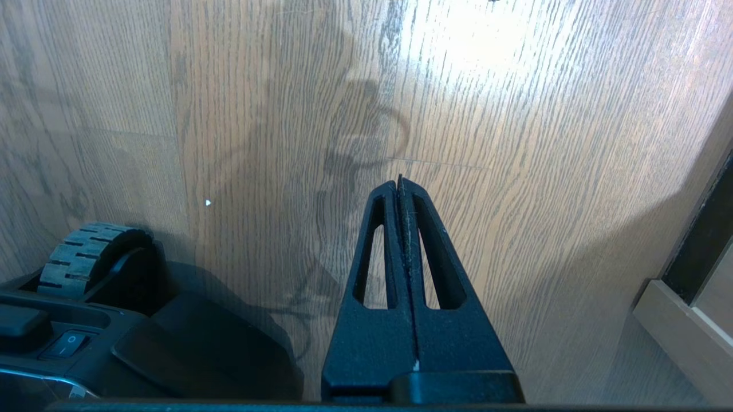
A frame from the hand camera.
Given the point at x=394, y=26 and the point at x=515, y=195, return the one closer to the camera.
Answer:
the point at x=394, y=26
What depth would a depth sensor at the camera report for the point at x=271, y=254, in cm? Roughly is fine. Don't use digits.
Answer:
fifty centimetres
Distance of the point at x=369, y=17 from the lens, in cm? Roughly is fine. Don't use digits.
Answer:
thirty-seven centimetres
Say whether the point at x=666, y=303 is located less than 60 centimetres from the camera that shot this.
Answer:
yes
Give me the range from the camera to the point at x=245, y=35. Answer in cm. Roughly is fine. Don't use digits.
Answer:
thirty-nine centimetres
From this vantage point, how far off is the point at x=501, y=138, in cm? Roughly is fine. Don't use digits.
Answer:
forty-one centimetres
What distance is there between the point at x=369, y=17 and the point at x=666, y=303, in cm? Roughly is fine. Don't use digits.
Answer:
forty-eight centimetres
